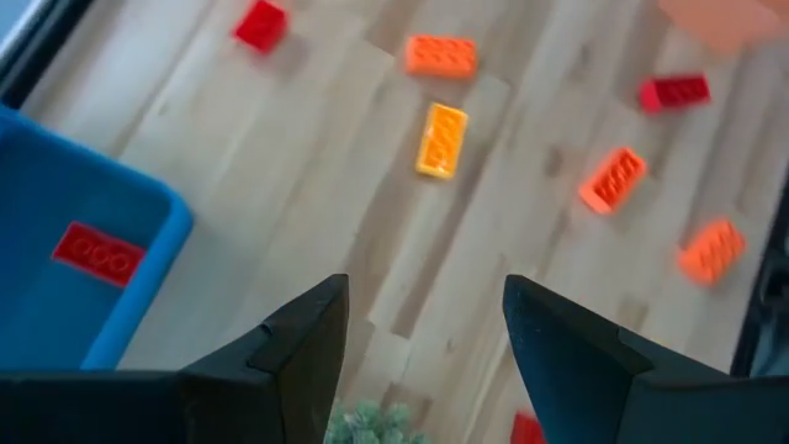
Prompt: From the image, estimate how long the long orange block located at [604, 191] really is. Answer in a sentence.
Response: The longest measurement of the long orange block located at [604, 191] is around 2.8in.

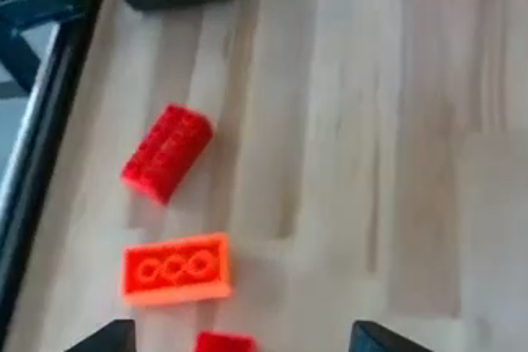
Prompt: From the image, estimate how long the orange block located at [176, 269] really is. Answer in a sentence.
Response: The longest measurement of the orange block located at [176, 269] is around 2.6in.

